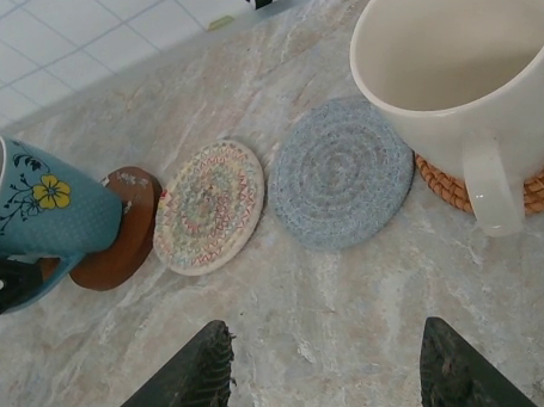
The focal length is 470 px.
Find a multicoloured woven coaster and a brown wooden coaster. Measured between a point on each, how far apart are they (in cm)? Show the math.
Multicoloured woven coaster: pixel (209, 207), depth ≈ 35.2 cm
Brown wooden coaster: pixel (126, 233), depth ≈ 38.2 cm
Difference in the image plane ≈ 7.9 cm
Depth difference = 38.2 − 35.2 = 3.0 cm
Total distance = √(difference in the image plane² + depth difference²) = √(7.9² + 3.0²) = 8.5 cm
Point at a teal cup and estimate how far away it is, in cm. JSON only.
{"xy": [29, 203], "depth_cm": 30.9}
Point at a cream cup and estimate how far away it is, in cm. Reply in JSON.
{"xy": [465, 42], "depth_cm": 22.6}
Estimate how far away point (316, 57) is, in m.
0.370
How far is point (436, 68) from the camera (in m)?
0.232
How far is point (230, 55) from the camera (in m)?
0.433
